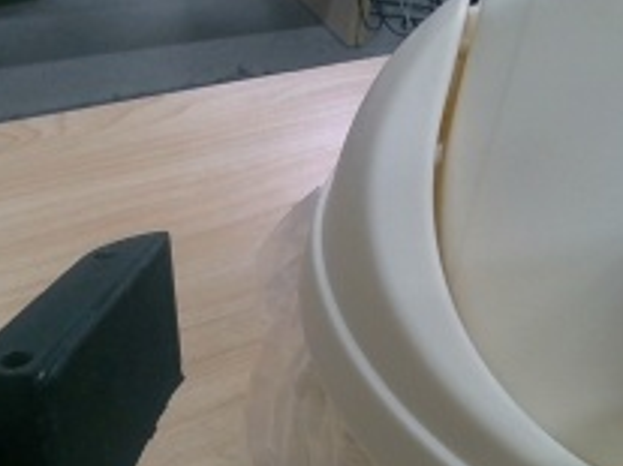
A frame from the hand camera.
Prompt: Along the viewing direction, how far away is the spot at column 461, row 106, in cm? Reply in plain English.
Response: The estimated depth of the spot at column 461, row 106 from the camera is 10.2 centimeters.

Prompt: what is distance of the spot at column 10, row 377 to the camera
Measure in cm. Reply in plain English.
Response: From where the picture was taken, the spot at column 10, row 377 is about 6.5 centimeters away.

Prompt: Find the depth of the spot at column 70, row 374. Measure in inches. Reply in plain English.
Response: Seen from the camera, the spot at column 70, row 374 lies at a depth of 2.7 inches.

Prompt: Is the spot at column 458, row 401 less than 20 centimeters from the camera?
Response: Yes.

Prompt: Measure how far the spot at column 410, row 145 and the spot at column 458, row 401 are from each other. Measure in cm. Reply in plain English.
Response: The spot at column 458, row 401 lies at a distance from the spot at column 410, row 145 of about 4.0 centimeters.

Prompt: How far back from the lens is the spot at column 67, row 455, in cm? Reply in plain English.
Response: The camera is separated from the spot at column 67, row 455 by 6.9 centimeters.

